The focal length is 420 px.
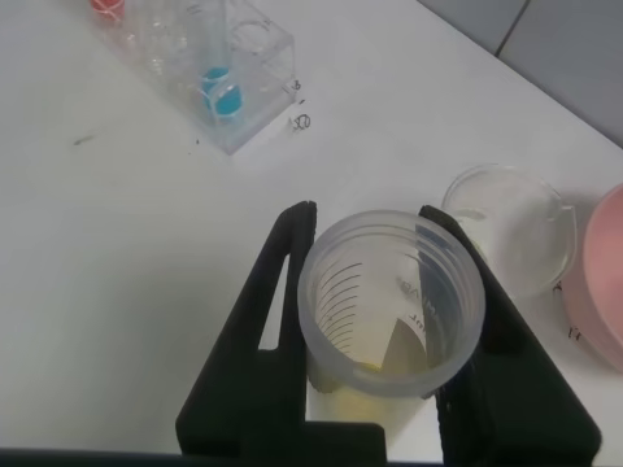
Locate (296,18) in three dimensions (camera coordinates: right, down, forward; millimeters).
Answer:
(-14, -214, 421)

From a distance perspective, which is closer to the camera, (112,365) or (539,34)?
(112,365)

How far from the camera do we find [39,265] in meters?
0.326

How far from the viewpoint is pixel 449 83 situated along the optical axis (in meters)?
0.397

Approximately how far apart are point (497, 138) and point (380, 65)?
13.0 centimetres

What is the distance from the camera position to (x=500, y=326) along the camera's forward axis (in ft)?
0.267

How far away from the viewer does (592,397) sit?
300 millimetres

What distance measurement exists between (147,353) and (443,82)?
1.140 ft

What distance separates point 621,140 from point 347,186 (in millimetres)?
258

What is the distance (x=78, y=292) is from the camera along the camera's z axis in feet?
1.047

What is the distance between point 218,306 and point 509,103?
0.321 meters

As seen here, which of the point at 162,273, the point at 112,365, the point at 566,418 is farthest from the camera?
the point at 162,273

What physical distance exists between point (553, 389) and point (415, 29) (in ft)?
1.398

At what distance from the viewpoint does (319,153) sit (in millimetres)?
366

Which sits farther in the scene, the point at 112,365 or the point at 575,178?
the point at 575,178

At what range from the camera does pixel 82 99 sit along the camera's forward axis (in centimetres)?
38.1

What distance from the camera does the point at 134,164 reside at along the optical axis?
14.13 inches

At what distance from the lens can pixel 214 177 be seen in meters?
0.356

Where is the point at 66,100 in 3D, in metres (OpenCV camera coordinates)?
(-0.216, -0.118, 0.380)

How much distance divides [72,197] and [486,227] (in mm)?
335

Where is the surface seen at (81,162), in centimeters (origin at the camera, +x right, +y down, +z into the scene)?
(-19.2, -5.9, 35.8)

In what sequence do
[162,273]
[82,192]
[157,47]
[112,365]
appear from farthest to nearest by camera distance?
[157,47] → [82,192] → [162,273] → [112,365]

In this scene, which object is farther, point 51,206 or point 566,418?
point 51,206
